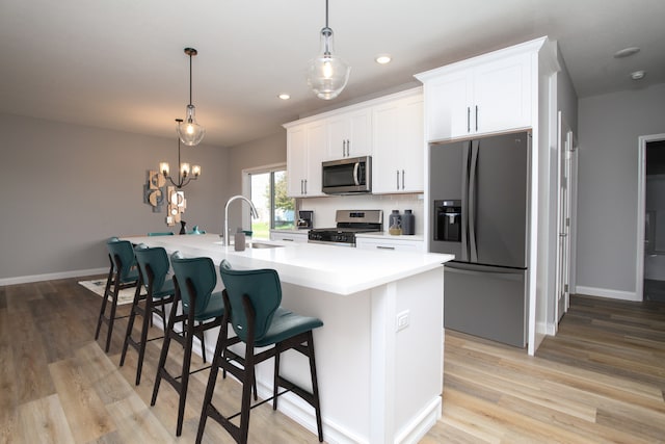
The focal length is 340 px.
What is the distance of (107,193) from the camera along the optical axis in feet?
20.4

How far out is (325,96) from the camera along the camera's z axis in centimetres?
221

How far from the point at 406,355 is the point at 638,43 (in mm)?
3494

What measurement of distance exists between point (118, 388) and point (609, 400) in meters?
3.07

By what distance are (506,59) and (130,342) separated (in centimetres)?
367

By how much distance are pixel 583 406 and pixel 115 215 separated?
23.2 ft

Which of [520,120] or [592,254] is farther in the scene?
[592,254]

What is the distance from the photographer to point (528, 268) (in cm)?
272

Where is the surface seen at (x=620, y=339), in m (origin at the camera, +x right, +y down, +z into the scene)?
(2.52, 1.03, 3.00)

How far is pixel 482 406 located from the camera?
203cm

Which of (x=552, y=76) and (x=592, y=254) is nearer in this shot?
(x=552, y=76)

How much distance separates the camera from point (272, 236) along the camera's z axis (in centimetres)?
522

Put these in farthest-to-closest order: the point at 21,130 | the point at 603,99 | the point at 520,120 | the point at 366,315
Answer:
the point at 21,130 → the point at 603,99 → the point at 520,120 → the point at 366,315

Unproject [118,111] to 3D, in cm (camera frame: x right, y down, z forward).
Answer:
(-317, -163, 509)

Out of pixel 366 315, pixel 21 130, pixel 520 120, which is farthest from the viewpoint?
pixel 21 130

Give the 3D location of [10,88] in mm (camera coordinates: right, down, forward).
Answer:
(-3905, -1615, 4168)

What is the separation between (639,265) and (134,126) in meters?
7.67

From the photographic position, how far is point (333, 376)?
1.71 meters

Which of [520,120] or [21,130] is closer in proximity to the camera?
[520,120]

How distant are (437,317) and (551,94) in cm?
248

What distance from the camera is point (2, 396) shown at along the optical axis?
2129mm

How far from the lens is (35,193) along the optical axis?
18.2 feet

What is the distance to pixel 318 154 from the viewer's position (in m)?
4.74
